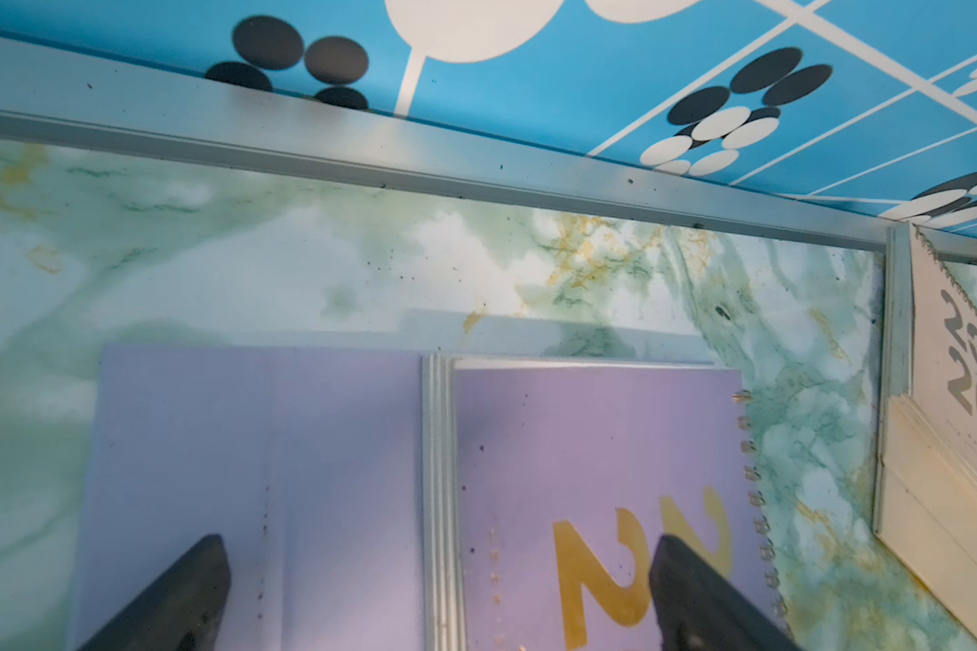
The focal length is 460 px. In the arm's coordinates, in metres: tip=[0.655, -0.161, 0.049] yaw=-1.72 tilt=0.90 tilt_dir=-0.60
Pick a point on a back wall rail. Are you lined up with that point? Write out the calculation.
Back wall rail: at (319, 150)
Going straight down, the gripper lands at: (378, 540)
Gap right in the image ~ -0.020 m
Gap up in the image ~ 0.112 m
Image right, in the arm's axes = (cos(yaw), sin(yaw)) = (cos(-1.72), sin(-1.72)) = (-0.149, -0.989)
Image up, in the arm's axes = (-sin(yaw), cos(yaw)) = (0.989, -0.149)
Move = gap right * image right + gap up * image up = -0.020 * (-0.149, -0.989) + 0.112 * (0.989, -0.149) = (0.114, 0.003) m
Target = tip + move = (0.655, -0.161) + (0.114, 0.003) = (0.769, -0.158) m
Length of the move = sqrt(0.114**2 + 0.003**2) = 0.114 m
Lined up (within 0.02 m)? 0.114 >= 0.02, so no
